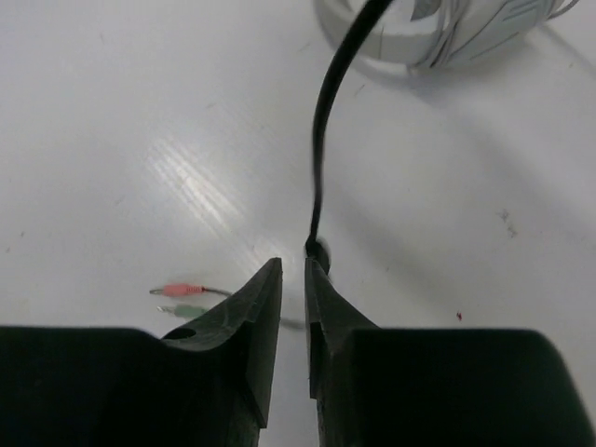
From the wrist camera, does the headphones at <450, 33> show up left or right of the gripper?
Right.
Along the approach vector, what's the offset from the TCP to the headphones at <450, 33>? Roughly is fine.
~199 mm.
